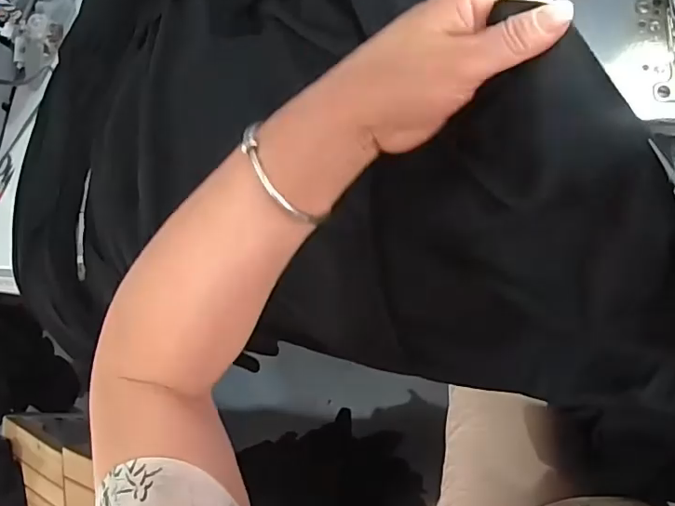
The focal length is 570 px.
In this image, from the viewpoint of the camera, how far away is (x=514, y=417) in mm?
521

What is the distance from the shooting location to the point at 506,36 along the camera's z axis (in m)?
0.229

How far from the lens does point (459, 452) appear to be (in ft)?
1.835

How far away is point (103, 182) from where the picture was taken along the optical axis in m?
0.572

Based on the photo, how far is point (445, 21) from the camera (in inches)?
9.38

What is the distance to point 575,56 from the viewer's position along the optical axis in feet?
0.741

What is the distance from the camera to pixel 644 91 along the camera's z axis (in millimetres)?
280

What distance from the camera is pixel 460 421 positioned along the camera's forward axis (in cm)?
56.6

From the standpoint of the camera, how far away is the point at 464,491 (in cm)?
54.1
